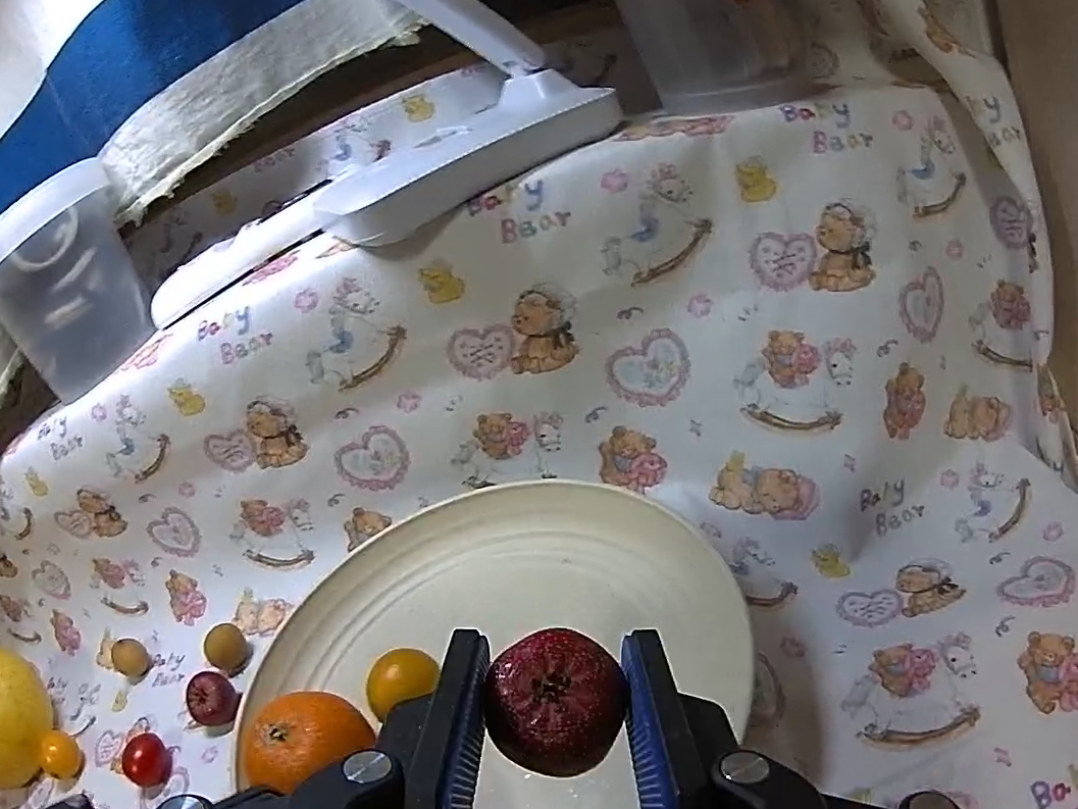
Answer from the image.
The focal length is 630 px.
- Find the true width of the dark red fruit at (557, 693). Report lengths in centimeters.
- 2.7 cm wide.
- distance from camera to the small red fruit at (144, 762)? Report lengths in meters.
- It's about 0.230 m away.
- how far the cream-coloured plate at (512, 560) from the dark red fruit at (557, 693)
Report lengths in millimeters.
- Roughly 157 mm.
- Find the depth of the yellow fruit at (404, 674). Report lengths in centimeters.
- The camera is 20.9 cm from the yellow fruit at (404, 674).
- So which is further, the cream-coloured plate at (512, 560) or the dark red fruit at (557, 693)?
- The cream-coloured plate is the farther one.
